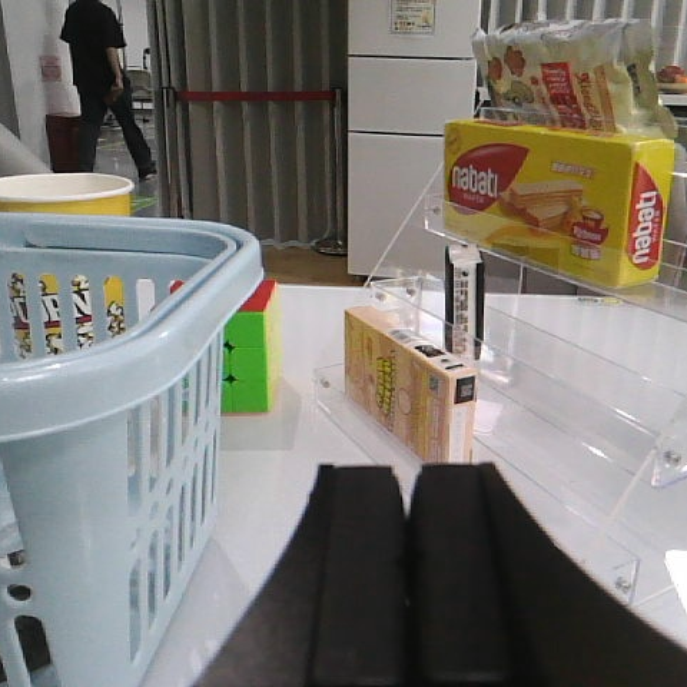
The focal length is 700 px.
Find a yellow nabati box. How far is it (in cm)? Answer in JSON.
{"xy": [573, 201], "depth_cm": 46.1}
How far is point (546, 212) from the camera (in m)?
0.484
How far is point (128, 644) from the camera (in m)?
0.297
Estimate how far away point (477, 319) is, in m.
0.504
